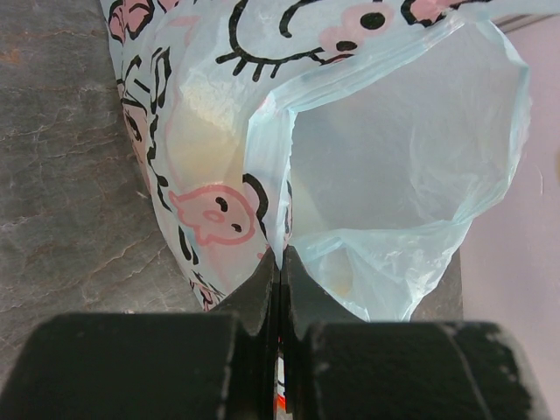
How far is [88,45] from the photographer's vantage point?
29.2 centimetres

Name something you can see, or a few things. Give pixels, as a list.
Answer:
- bag (394,149)

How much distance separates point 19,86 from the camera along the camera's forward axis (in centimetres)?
25.9

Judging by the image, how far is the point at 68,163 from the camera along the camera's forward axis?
279 millimetres

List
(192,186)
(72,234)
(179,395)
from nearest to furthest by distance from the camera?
(179,395), (192,186), (72,234)

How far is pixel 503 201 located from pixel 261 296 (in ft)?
2.816

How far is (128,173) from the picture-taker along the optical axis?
310 mm

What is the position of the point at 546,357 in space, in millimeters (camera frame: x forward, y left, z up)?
(752, -580, -324)

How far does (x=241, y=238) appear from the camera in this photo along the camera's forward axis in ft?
0.591

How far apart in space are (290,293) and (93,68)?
11.73 inches

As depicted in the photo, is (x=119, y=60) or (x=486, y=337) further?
(x=119, y=60)

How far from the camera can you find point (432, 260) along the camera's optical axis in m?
0.255

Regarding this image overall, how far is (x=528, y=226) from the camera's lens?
750 millimetres

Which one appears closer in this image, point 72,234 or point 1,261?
point 1,261

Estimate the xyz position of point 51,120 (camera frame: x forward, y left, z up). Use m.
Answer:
(0.272, 0.187, 0.073)

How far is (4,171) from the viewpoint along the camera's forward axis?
251 mm

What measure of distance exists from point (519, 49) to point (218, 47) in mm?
856

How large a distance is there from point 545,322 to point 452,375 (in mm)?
934
